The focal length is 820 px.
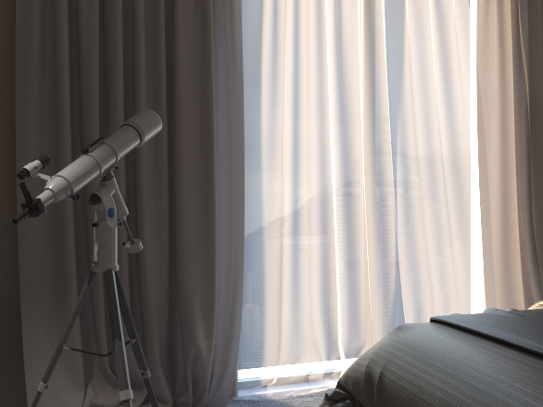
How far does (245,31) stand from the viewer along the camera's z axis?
4.25 meters

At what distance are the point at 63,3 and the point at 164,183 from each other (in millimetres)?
929

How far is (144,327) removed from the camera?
3.93 metres

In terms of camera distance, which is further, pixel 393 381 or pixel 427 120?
pixel 427 120

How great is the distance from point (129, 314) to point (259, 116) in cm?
133

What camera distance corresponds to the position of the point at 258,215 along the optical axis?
4.29 meters

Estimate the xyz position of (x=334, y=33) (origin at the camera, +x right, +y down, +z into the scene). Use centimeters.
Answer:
(34, -93, 447)

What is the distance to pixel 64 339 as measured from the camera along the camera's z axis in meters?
3.37

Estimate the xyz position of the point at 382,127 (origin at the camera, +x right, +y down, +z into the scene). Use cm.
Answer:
(61, -42, 448)

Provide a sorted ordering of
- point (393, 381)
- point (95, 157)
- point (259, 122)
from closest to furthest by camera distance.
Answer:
point (393, 381) → point (95, 157) → point (259, 122)

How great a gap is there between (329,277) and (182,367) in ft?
2.91

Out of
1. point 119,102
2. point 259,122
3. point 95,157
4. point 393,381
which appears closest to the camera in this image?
point 393,381

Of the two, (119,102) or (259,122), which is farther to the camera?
(259,122)

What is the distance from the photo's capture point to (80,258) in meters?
3.99

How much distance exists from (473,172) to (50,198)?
2.56 meters

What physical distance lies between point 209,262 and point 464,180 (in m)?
1.63

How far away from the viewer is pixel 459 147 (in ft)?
15.4

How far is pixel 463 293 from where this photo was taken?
4735 mm

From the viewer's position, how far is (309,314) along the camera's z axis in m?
4.37

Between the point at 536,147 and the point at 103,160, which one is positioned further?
the point at 536,147

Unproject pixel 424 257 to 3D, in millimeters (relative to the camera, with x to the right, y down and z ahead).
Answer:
(872, 308, 4592)

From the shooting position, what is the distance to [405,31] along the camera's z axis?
4536 millimetres

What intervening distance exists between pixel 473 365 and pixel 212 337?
2.00 meters
